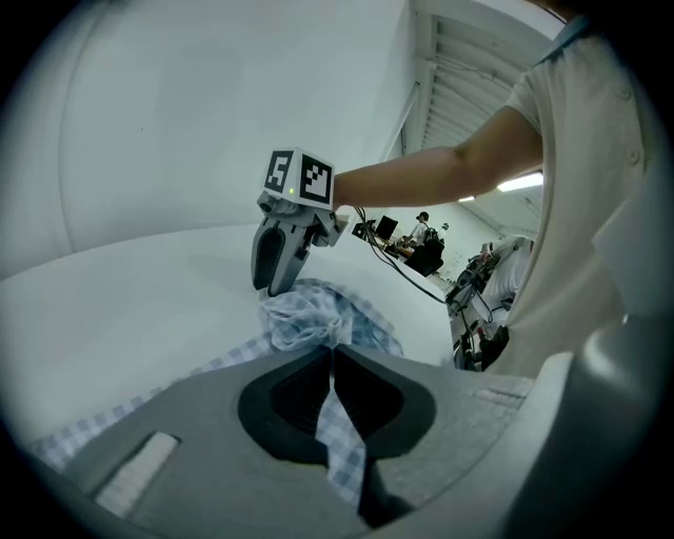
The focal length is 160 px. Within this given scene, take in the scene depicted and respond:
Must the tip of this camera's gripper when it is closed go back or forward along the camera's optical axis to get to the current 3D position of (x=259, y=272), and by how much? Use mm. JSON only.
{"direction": "forward", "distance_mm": 113}

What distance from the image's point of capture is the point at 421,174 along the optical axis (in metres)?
0.191

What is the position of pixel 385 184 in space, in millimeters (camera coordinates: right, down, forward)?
(78, -122, 212)

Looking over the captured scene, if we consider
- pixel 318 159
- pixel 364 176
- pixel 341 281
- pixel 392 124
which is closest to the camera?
pixel 318 159

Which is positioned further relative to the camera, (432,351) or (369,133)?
(369,133)

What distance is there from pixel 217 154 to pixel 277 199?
1.007ft

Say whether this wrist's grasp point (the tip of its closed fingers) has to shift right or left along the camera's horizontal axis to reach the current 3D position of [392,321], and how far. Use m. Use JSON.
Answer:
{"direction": "right", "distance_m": 0.108}

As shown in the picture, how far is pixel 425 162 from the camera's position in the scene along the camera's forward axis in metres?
0.186

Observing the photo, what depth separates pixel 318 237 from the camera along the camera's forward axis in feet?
0.812

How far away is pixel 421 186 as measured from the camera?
200 millimetres

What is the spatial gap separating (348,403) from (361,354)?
4.0 centimetres

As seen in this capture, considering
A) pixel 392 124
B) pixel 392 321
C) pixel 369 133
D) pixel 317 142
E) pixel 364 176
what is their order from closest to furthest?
pixel 364 176 → pixel 392 321 → pixel 317 142 → pixel 369 133 → pixel 392 124

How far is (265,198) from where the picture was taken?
0.198 m

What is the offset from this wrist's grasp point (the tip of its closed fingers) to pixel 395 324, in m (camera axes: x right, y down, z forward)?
(0.113, 0.058, 0.177)

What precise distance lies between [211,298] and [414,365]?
0.240m

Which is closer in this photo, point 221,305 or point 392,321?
point 221,305

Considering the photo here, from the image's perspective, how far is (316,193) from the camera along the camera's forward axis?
0.186 m

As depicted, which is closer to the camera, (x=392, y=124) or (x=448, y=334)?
(x=448, y=334)

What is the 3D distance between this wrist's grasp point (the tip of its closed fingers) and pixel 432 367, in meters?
0.062

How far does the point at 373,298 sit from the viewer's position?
1.108 feet

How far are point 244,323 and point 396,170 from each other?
29.5 centimetres

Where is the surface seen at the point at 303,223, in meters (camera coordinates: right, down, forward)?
(-0.037, -0.056, 0.196)

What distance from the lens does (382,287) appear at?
0.396m

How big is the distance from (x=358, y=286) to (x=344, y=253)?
0.172 meters

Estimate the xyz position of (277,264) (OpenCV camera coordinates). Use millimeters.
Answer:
(-75, -4, 208)

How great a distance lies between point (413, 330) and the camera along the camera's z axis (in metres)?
0.293

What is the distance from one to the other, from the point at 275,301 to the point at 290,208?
0.403 feet
